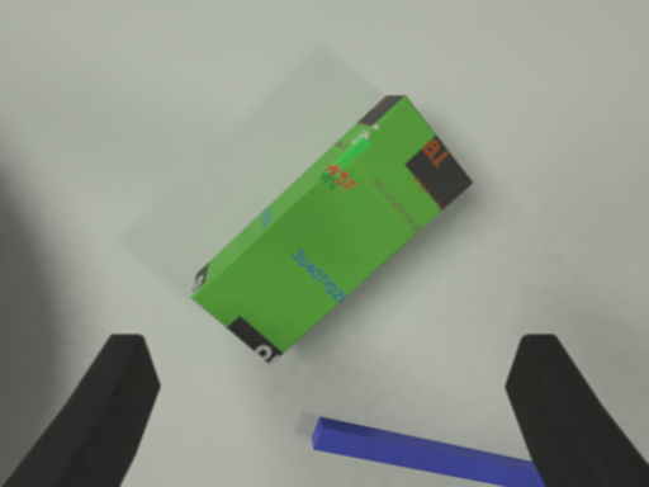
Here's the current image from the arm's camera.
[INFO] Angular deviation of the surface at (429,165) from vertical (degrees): 90
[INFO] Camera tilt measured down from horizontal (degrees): 70
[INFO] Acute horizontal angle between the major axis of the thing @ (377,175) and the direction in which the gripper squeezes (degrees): 42
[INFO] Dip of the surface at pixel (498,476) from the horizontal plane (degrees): 0
